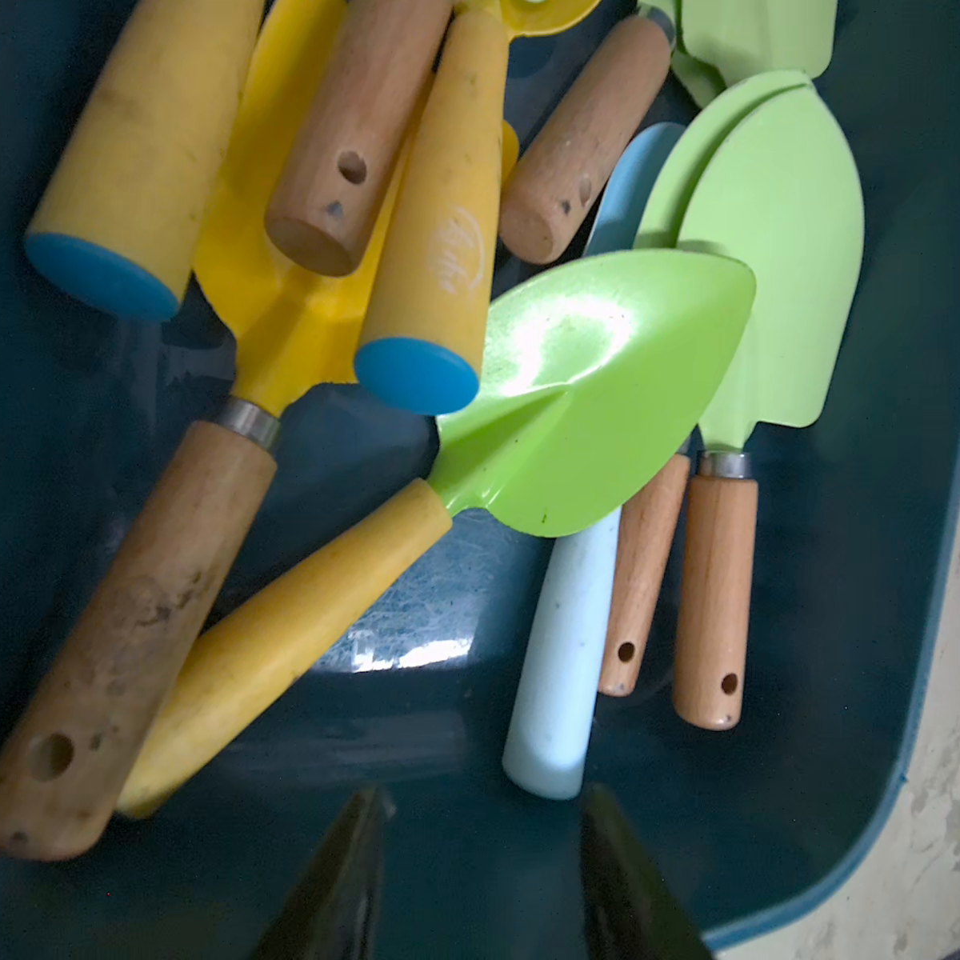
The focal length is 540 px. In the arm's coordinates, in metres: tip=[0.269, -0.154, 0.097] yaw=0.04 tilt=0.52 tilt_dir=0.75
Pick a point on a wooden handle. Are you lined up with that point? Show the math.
Wooden handle: at (42, 808)
Where the gripper would land: (387, 602)
Gap right in the picture ≈ -0.075 m
Gap up in the picture ≈ -0.011 m
Picture right, in the arm's axes = (cos(yaw), sin(yaw)) = (cos(0.04), sin(0.04)) = (0.999, 0.040)
Picture up, in the arm's axes = (-sin(yaw), cos(yaw)) = (-0.040, 0.999)
Move = gap right × picture right + gap up × picture up = -0.075 × (0.999, 0.040) + (-0.011) × (-0.040, 0.999) = (-0.074, -0.014) m
Goal = tip + move = (0.269, -0.154) + (-0.074, -0.014) = (0.195, -0.168) m
Distance to move = √((-0.074)² + (-0.014)²) = 0.075 m
Lined up (within 0.02 m)? 0.075 ≥ 0.02, so no
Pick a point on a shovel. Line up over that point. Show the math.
Shovel: at (612, 342)
Where the gripper would land: (387, 602)
Gap right in the picture ≈ 0.065 m
Gap up in the picture ≈ 0.075 m
Picture right, in the arm's axes = (cos(yaw), sin(yaw)) = (cos(0.04), sin(0.04)) = (0.999, 0.040)
Picture up, in the arm's axes = (-sin(yaw), cos(yaw)) = (-0.040, 0.999)
Move = gap right × picture right + gap up × picture up = 0.065 × (0.999, 0.040) + 0.075 × (-0.040, 0.999) = (0.062, 0.078) m
Goal = tip + move = (0.269, -0.154) + (0.062, 0.078) = (0.331, -0.076) m
Distance to move = √(0.062² + 0.078²) = 0.100 m
Lined up before the move (within 0.02 m)? 0.100 ≥ 0.02, so no
